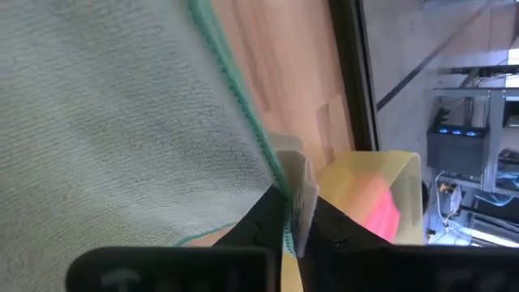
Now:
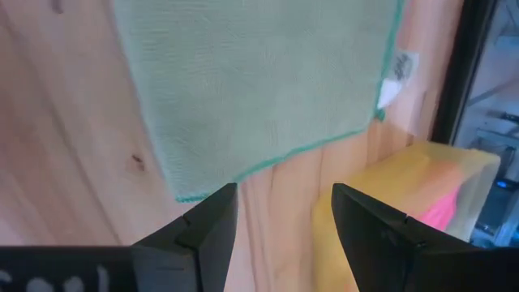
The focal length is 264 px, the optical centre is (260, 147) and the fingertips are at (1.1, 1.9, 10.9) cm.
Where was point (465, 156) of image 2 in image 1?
[384, 160]
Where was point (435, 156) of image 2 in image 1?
[356, 168]
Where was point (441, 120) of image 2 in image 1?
[357, 123]
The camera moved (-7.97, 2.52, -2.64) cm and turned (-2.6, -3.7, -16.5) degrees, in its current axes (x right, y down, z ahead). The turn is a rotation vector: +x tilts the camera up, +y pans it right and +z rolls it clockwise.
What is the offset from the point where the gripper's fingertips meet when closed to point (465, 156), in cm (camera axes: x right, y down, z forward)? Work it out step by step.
Match in image 1: (384, 160)
Lens distortion: small
Without the rotation = (384, 160) rotated by (2.6, 3.7, 16.5) degrees = (397, 187)
Parallax in x = 397 - 465 = -68 px
Pixels from centre = 397 - 260 = 137 px
Depth = (focal length * move right - pixels from centre * move ahead) / parallax = (264 * (-7.97) - 137 * (-2.64)) / (-68) = (-2104.08 - (-361.68)) / (-68) = -1742.4 / (-68) = 25.6 cm
Right of the camera ~ 20.1 cm
Down from the camera ~ 0.8 cm
Offset = (right, down, depth) - fingertips = (20.1, 0.8, 25.6) - (1.1, 1.9, 10.9) = (19.0, -1.1, 14.7) cm
Between the fingers? no
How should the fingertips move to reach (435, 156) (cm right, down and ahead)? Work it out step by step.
Match in image 1: (356, 168)
Lens distortion: small
Without the rotation = (356, 168) rotated by (2.6, 3.7, 16.5) degrees = (367, 186)
Parallax in x = 367 - 435 = -68 px
Pixels from centre = 367 - 260 = 107 px
Depth = (focal length * move right - pixels from centre * move ahead) / parallax = (264 * (-7.97) - 107 * (-2.64)) / (-68) = (-2104.08 - (-282.48)) / (-68) = -1821.6 / (-68) = 26.8 cm
Right of the camera ~ 18.0 cm
Down from the camera ~ 0.9 cm
Offset = (right, down, depth) - fingertips = (18.0, 0.9, 26.8) - (1.1, 1.9, 10.9) = (16.9, -1.0, 15.9) cm
Between the fingers? no
